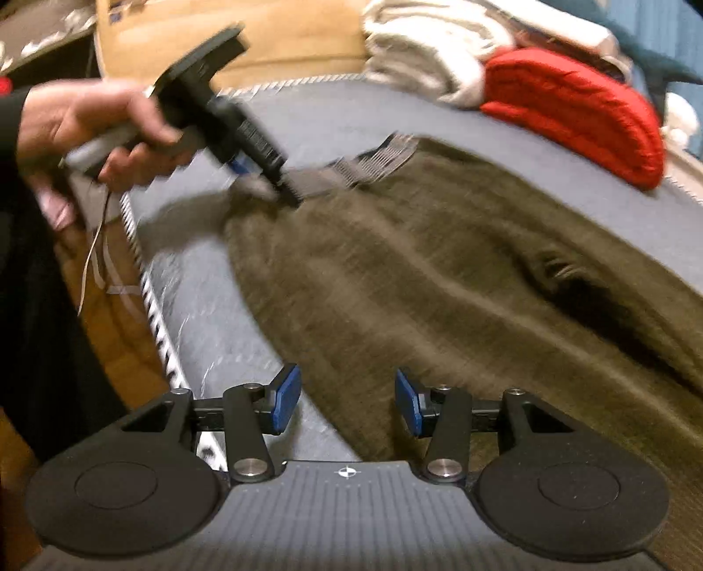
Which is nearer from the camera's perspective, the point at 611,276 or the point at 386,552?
the point at 386,552

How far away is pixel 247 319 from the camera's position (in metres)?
0.233

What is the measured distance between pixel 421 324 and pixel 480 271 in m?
0.082

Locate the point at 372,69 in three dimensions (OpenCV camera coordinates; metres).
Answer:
(0.080, -0.925, 1.102)

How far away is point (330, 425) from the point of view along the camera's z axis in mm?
177

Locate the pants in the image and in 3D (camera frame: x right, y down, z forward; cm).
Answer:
(439, 286), at (6.5, -0.8, 24.2)

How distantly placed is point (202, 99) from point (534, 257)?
313 millimetres

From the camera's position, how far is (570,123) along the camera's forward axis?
66.7 centimetres

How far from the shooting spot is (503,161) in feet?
1.937

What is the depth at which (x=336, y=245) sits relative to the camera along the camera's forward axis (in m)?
0.285

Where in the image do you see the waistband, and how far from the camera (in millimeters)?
[377,162], 419 millimeters

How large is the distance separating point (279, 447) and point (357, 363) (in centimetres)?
7.1

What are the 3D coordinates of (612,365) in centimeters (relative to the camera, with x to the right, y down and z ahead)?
(18.9, 5.0, 18.1)

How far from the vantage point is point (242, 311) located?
238mm

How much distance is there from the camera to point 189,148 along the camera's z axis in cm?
25.1

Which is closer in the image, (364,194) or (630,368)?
(630,368)

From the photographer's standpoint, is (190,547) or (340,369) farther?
(340,369)

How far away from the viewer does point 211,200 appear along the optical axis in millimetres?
362

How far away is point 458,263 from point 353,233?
0.097 metres
